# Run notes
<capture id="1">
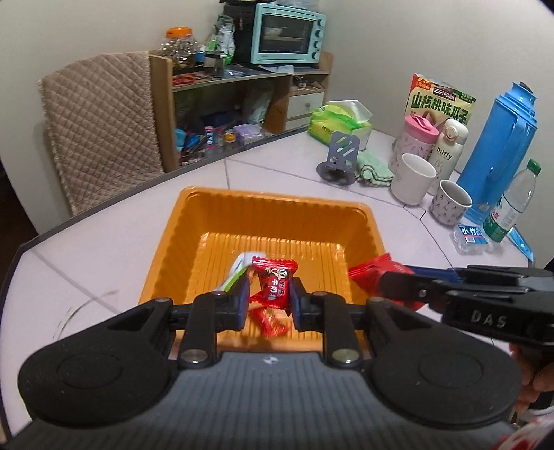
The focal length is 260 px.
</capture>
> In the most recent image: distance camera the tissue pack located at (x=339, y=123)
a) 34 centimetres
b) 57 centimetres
b) 57 centimetres
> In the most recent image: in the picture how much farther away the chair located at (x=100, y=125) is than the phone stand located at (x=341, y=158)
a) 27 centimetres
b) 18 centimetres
a) 27 centimetres
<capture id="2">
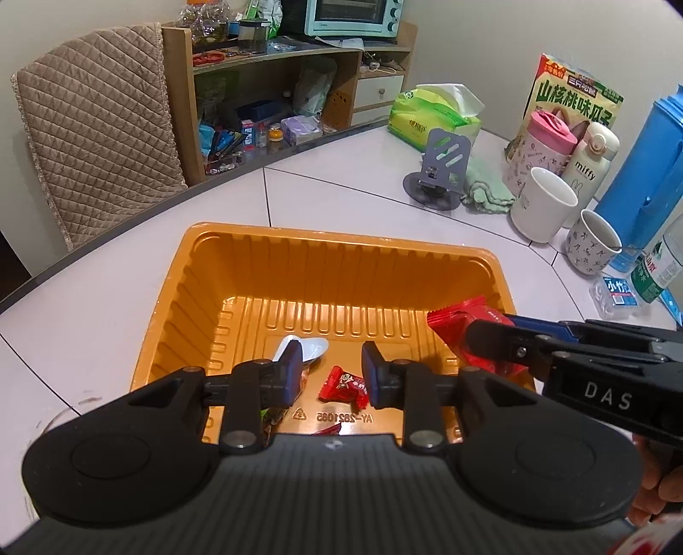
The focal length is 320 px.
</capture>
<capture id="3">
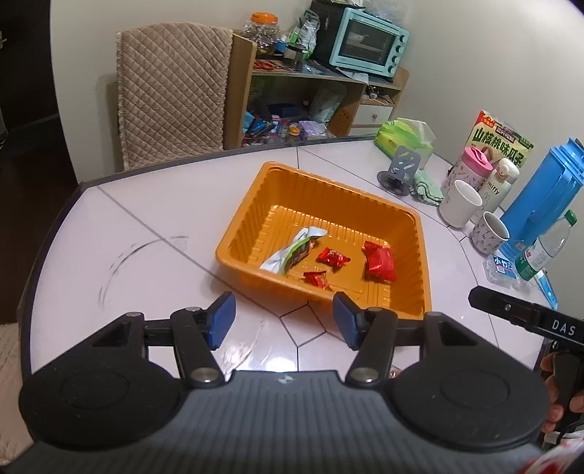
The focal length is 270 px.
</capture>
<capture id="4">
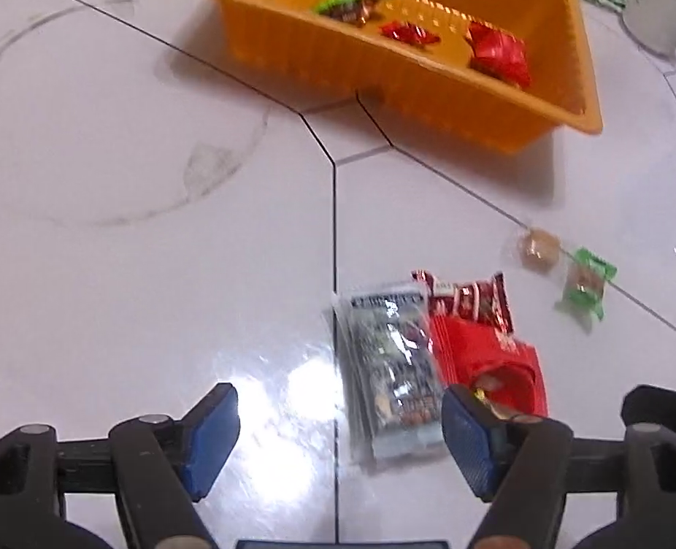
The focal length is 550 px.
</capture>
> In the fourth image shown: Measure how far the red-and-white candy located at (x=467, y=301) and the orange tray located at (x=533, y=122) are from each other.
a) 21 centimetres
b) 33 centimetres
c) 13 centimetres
c) 13 centimetres
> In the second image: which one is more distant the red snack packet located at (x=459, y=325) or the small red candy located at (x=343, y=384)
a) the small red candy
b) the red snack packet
a) the small red candy
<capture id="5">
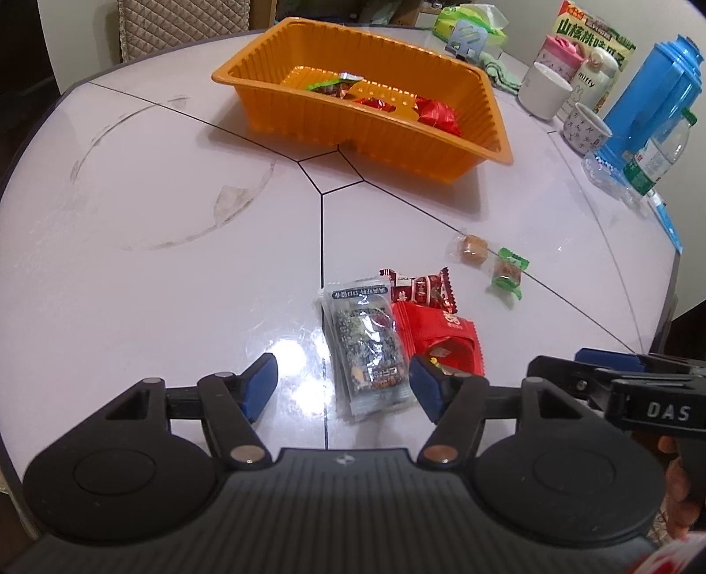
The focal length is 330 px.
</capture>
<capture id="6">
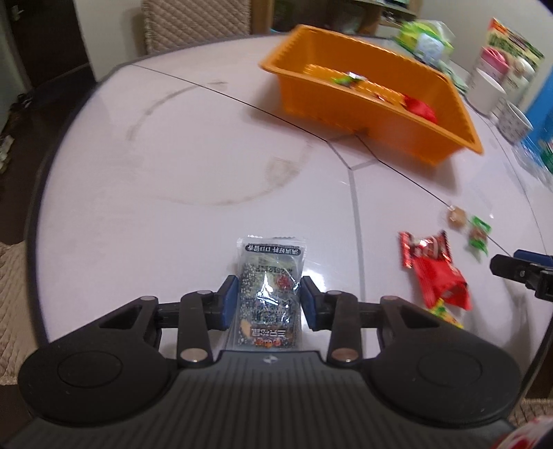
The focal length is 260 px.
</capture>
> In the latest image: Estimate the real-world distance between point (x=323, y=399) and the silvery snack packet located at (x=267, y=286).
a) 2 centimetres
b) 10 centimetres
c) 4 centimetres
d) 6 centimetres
b) 10 centimetres
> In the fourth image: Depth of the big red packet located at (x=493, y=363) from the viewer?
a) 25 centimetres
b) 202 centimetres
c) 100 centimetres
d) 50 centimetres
a) 25 centimetres
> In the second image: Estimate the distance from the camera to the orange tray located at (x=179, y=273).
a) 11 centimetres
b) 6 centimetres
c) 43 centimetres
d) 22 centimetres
d) 22 centimetres
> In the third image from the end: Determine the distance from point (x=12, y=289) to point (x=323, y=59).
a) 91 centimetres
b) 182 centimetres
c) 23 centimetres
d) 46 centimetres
c) 23 centimetres
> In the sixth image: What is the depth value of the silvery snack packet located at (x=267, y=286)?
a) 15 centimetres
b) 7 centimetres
a) 15 centimetres
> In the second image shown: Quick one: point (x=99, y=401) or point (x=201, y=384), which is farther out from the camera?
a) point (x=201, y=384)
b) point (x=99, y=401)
b) point (x=99, y=401)
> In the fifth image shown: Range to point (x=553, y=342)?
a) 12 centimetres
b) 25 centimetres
b) 25 centimetres
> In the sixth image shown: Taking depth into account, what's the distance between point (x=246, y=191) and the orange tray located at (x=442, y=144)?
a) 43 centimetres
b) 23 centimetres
b) 23 centimetres
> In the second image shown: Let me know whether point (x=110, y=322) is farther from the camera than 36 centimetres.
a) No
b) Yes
a) No
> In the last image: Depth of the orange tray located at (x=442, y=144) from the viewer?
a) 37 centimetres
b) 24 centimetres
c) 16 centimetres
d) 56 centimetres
b) 24 centimetres
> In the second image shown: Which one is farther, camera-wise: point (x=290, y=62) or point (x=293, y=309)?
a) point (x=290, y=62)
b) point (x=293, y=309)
a) point (x=290, y=62)
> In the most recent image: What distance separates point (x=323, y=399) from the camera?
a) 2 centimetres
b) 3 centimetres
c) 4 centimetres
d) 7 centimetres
c) 4 centimetres
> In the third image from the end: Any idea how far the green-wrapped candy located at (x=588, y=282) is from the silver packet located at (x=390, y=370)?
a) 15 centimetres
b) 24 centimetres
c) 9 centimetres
a) 15 centimetres
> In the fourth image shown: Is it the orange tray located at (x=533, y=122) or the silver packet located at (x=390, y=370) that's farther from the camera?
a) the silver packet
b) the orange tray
b) the orange tray
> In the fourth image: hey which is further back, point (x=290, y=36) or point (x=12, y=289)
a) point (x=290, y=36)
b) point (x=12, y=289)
a) point (x=290, y=36)
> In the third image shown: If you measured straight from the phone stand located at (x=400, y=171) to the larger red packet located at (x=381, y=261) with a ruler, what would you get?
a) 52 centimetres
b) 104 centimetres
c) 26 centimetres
c) 26 centimetres
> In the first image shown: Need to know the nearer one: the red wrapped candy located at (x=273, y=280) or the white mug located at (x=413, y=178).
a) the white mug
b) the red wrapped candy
b) the red wrapped candy
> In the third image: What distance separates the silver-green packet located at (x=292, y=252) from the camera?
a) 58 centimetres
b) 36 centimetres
b) 36 centimetres
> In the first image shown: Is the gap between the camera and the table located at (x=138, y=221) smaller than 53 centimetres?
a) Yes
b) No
a) Yes
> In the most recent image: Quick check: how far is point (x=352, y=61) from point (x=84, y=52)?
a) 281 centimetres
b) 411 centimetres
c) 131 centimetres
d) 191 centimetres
a) 281 centimetres
